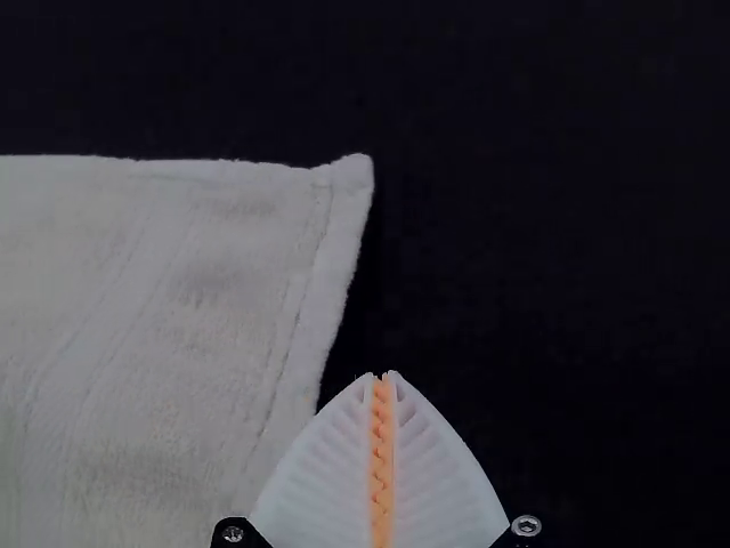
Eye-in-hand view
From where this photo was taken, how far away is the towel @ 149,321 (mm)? 197 millimeters
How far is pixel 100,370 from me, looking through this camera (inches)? 7.5 inches
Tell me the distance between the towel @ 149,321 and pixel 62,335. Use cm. 3.8 centimeters
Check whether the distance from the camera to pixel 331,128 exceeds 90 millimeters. yes
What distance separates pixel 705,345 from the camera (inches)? 6.6 inches
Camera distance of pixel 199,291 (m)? 0.200 meters
